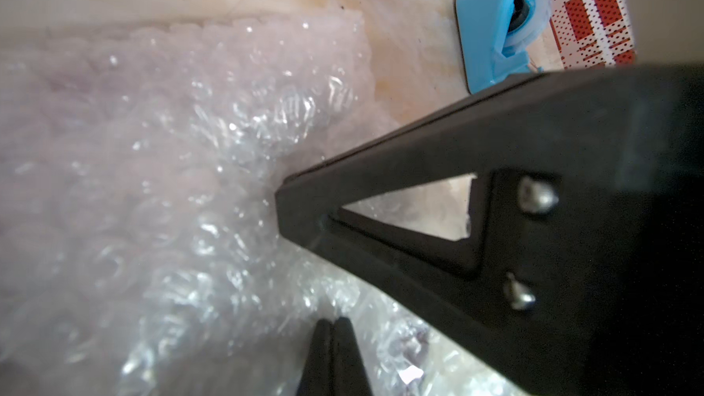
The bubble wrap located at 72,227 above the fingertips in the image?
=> yes
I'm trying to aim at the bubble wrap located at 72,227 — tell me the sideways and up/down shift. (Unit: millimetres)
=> left 65 millimeters; up 48 millimeters
